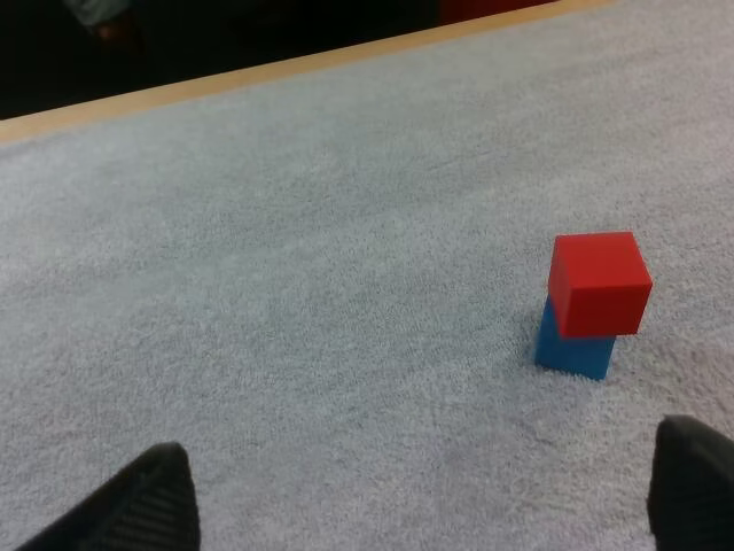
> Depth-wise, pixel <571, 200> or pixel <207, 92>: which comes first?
Measured from the camera, the closer of pixel <571, 200> and pixel <207, 92> is pixel <571, 200>.
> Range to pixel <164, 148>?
From the lens, pixel <164, 148> is about 630 millimeters away.
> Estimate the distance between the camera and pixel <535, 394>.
As far as I can tell, pixel <535, 394> is 410 millimeters from the camera.
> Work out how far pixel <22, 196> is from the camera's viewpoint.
The distance between the lens and pixel <22, 196> is 587 millimeters.
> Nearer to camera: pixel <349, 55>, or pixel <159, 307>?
From the camera's viewpoint, the closer of pixel <349, 55> and pixel <159, 307> is pixel <159, 307>.
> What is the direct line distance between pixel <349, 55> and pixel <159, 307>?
The 3D distance between pixel <349, 55> and pixel <159, 307> comes to 379 millimeters.
